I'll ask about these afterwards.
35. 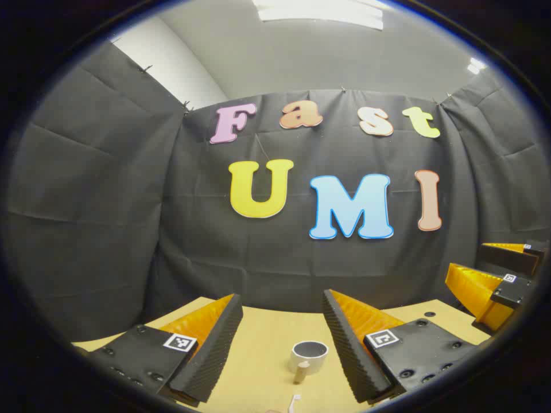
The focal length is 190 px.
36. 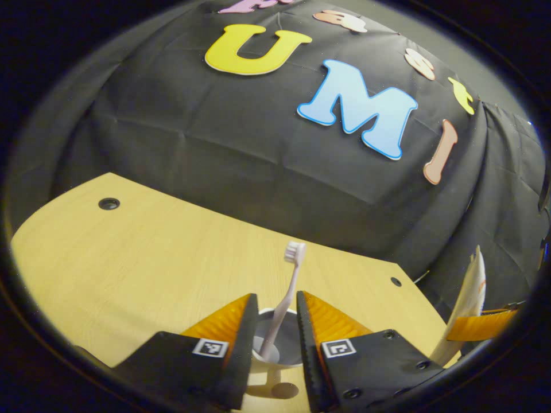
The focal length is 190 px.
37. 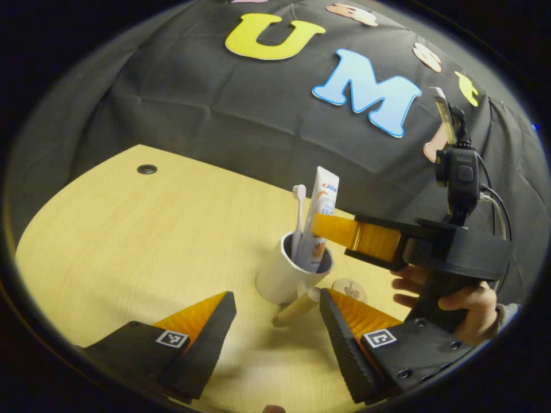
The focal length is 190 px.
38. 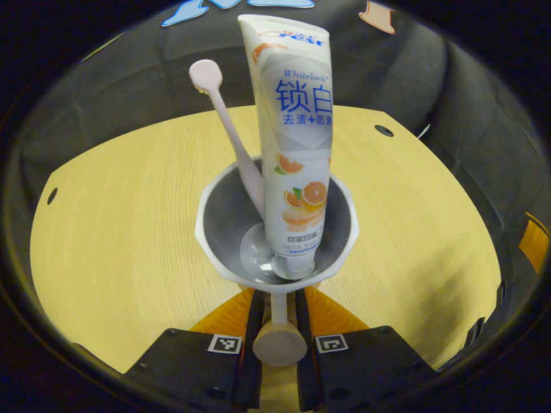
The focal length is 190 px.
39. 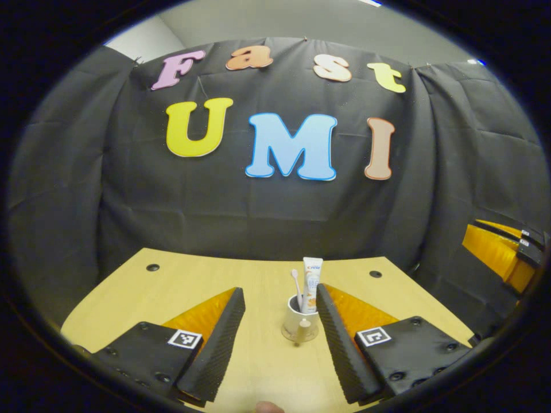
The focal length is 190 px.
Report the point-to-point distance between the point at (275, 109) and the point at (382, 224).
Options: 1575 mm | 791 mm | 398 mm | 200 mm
791 mm

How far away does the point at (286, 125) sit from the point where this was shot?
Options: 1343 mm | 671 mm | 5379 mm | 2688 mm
671 mm

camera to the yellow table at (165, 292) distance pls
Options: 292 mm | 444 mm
444 mm

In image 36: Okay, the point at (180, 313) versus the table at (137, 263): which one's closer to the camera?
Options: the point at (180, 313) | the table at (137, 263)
the point at (180, 313)

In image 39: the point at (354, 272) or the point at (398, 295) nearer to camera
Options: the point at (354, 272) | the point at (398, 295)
the point at (398, 295)

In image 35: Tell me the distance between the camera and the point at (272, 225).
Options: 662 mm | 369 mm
662 mm

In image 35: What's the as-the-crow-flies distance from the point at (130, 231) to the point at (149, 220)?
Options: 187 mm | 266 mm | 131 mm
131 mm

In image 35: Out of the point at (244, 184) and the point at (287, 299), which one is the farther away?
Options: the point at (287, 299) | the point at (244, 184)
the point at (244, 184)

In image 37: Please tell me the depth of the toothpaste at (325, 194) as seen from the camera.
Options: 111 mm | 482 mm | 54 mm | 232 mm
232 mm

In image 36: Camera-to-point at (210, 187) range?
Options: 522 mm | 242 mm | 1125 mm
522 mm

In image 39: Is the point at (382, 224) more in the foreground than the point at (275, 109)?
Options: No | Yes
No

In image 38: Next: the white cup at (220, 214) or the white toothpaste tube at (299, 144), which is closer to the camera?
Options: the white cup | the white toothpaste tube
the white toothpaste tube

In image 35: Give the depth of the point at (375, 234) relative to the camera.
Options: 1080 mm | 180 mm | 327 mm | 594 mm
594 mm

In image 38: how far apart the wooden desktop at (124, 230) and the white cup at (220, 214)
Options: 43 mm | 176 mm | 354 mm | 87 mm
176 mm

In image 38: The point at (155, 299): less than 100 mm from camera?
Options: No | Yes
No

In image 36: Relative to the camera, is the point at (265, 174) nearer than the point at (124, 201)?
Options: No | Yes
No

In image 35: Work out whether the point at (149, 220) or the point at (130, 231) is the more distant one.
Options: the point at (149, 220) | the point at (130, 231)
the point at (149, 220)

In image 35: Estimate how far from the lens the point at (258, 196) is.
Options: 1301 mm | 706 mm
706 mm

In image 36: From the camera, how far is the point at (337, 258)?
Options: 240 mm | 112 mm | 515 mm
515 mm

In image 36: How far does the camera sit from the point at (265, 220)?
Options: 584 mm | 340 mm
584 mm

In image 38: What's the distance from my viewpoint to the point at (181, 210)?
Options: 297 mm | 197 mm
197 mm

